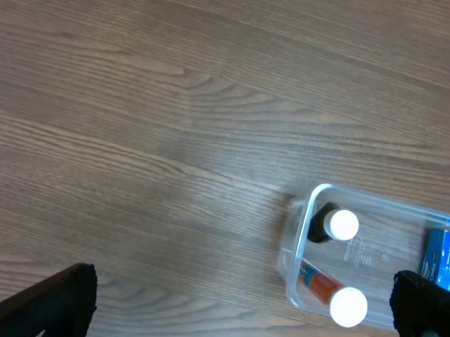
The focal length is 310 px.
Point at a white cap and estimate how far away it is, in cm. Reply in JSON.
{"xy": [349, 300], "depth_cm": 27.1}
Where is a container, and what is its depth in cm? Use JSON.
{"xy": [361, 261], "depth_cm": 42.4}
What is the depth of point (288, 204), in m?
0.417
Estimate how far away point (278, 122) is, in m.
0.425
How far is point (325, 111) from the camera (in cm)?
43.6
